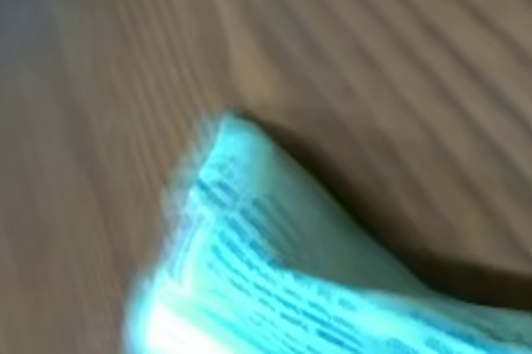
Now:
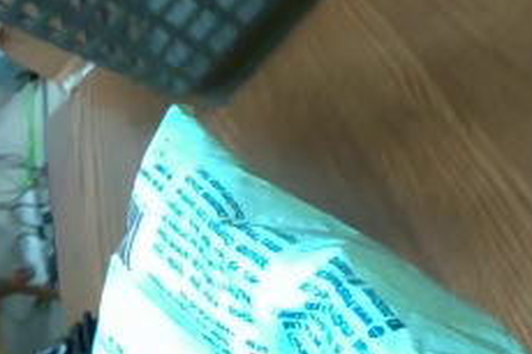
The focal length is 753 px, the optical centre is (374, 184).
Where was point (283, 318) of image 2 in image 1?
moved
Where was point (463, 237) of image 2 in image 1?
out of view
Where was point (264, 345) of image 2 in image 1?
moved
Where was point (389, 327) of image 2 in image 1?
moved
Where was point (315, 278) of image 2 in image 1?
moved
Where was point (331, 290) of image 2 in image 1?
moved
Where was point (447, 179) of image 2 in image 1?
out of view
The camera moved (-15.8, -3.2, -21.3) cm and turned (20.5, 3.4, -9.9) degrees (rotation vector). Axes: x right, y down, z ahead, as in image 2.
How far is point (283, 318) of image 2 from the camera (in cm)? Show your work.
Match in image 1: it moved, so can't triangulate
Depth by eye ≈ 12.3 cm
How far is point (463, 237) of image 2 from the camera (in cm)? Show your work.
Match in image 1: out of view, so can't triangulate
Depth by eye ≈ 45.5 cm
